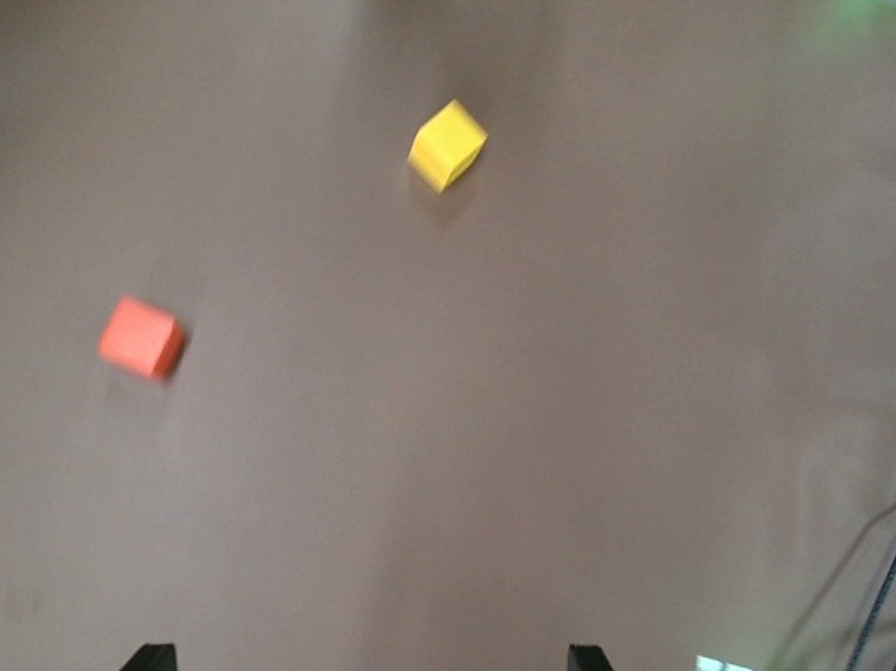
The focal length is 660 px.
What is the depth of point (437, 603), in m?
0.63
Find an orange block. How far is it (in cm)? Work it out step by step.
Position in the image: (141, 342)
Opposite edges: (107, 323), (178, 355)
Apparent size = √((178 − 107)² + (355 − 323)²) = 78 px
True size ≈ 6.4 cm
Distance from the camera = focal length × true size / apparent size = 660 × 6.4 / 78 = 54.2 cm
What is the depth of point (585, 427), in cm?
68.3
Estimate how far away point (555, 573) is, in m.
0.66
